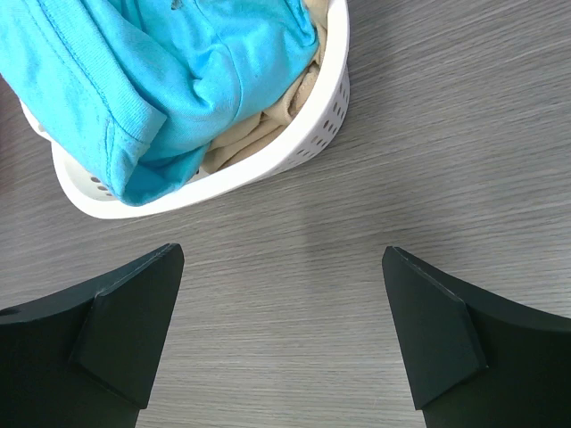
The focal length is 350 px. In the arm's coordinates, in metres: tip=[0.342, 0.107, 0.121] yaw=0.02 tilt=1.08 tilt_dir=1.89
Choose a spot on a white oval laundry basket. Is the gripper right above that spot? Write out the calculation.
White oval laundry basket: pixel (316, 125)
Spot straight below the gripper: (356, 257)
Gap right in the image ≈ 0.009 m (measured in the arm's xy plane; from this camera angle, the point appears left of the landing spot)
Gap up in the image ≈ 0.063 m
Image right, in the arm's axes = (cos(yaw), sin(yaw)) = (cos(0.02), sin(0.02)) = (1.000, 0.020)
Image up, in the arm's axes = (-sin(yaw), cos(yaw)) = (-0.020, 1.000)
Move = gap right × image right + gap up × image up = 0.009 × (1.000, 0.020) + 0.063 × (-0.020, 1.000) = (0.008, 0.063) m
Goal = tip + move = (0.342, 0.107) + (0.008, 0.063) = (0.350, 0.170) m
Distance to move = √(0.008² + 0.063²) = 0.064 m
Lined up (within 0.02 m)? 0.064 ≥ 0.02, so no
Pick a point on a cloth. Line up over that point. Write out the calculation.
Cloth: pixel (134, 82)
Spot straight below the gripper: (356, 257)
Gap right in the image ≈ -0.054 m
Gap up in the image ≈ 0.075 m
Image right, in the arm's axes = (cos(yaw), sin(yaw)) = (cos(0.02), sin(0.02)) = (1.000, 0.020)
Image up, in the arm's axes = (-sin(yaw), cos(yaw)) = (-0.020, 1.000)
Move = gap right × image right + gap up × image up = -0.054 × (1.000, 0.020) + 0.075 × (-0.020, 1.000) = (-0.056, 0.074) m
Goal = tip + move = (0.342, 0.107) + (-0.056, 0.074) = (0.286, 0.181) m
Distance to move = √((-0.056)² + 0.074²) = 0.093 m
Lined up already (within 0.02 m)? 0.093 ≥ 0.02, so no
